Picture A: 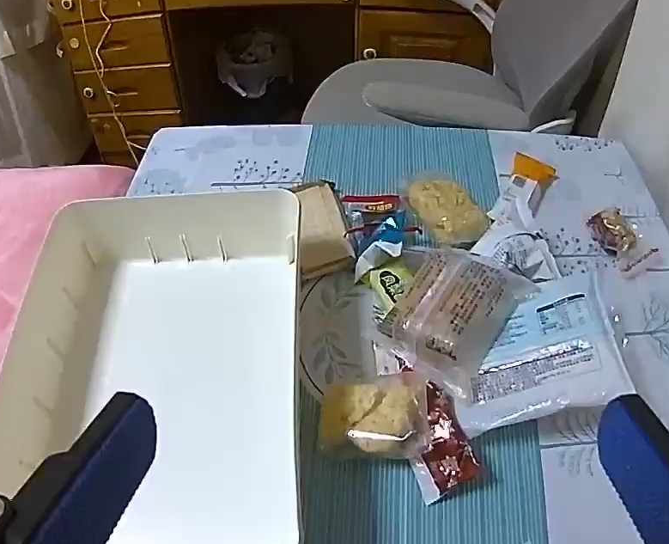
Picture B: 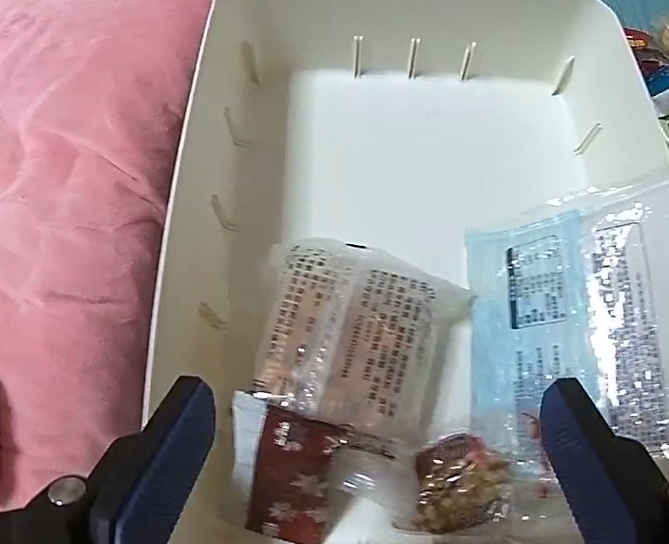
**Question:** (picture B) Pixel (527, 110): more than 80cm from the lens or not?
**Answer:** No.

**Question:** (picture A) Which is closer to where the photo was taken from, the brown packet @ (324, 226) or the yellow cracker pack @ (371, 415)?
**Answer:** Looks like the yellow cracker pack.

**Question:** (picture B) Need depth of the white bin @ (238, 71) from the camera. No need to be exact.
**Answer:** The white bin @ (238, 71) sits about 32cm away.

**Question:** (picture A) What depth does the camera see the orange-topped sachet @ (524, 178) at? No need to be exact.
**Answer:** 58cm, roughly.

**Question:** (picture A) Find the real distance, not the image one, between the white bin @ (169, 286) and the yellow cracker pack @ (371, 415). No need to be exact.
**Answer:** Just about 25cm.

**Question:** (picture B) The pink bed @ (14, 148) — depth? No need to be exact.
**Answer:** About 50cm.

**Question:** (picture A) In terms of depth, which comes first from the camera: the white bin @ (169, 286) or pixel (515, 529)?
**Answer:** Pixel (515, 529) is in front.

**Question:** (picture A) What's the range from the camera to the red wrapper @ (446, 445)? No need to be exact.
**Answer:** It's about 39cm away.

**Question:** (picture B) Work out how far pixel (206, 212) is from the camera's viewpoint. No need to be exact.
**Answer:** I'd say 27cm.

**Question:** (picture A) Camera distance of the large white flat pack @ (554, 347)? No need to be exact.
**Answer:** The depth is 39cm.

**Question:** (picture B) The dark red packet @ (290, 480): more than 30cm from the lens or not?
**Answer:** No.

